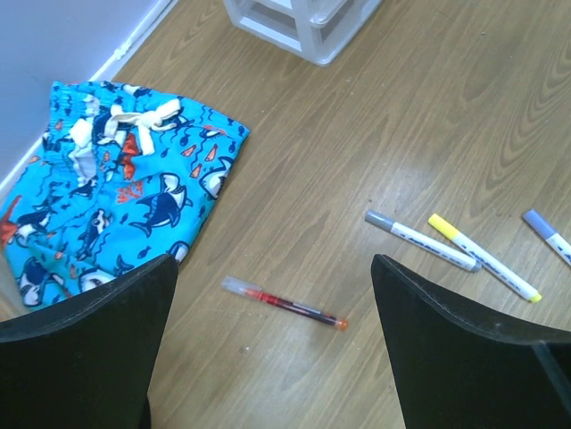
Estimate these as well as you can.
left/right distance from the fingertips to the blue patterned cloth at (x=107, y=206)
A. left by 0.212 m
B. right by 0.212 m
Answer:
A
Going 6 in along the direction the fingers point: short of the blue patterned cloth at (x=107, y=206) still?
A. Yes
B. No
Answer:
A
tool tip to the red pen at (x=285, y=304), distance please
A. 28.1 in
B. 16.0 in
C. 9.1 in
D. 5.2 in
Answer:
C
